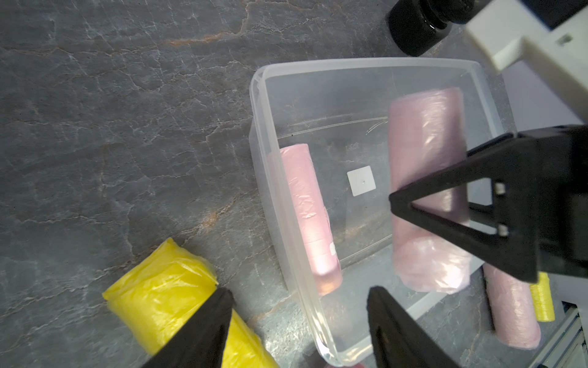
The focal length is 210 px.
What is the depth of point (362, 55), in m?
0.309
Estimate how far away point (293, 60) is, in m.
0.259
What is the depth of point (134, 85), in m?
0.186
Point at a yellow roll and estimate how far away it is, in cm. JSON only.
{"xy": [165, 296], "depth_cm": 13.6}
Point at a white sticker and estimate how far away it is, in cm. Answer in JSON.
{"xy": [360, 180], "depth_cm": 27.2}
